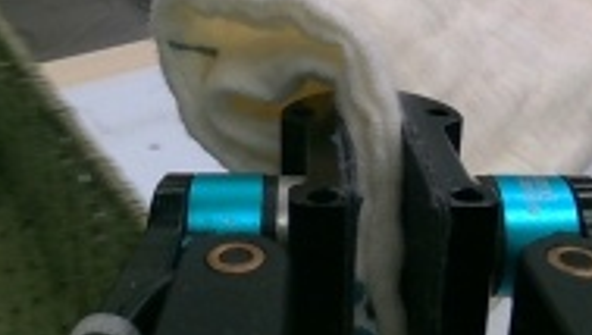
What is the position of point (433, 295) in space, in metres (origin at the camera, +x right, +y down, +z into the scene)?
(0.017, 0.015, 0.083)

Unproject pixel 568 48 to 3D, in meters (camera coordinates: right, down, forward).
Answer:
(0.081, -0.036, 0.200)

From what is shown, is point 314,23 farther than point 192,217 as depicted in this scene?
Yes

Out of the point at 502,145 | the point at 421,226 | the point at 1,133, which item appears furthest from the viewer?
the point at 1,133

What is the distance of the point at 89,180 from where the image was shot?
0.234 m

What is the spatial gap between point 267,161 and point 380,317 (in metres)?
0.050

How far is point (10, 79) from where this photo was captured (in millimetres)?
294

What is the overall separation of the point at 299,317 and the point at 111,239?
0.163 meters

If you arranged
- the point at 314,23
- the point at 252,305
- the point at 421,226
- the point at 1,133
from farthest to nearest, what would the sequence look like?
the point at 1,133 → the point at 314,23 → the point at 421,226 → the point at 252,305

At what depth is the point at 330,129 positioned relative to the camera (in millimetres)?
108

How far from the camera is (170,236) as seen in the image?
0.081 meters

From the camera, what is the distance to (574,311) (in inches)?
2.49

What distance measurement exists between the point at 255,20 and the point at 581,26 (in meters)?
0.133

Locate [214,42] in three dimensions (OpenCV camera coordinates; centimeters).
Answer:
(-1.5, -2.4, 12.8)

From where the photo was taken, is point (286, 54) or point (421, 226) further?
point (286, 54)

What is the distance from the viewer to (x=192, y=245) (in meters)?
0.073

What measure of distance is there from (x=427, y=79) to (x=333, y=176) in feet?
0.276

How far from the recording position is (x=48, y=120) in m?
0.258

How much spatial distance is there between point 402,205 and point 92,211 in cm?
17.1

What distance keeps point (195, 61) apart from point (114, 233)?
11.3 cm

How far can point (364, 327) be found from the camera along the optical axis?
96mm

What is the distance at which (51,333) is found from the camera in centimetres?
30.7

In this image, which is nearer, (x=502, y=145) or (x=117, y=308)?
(x=117, y=308)
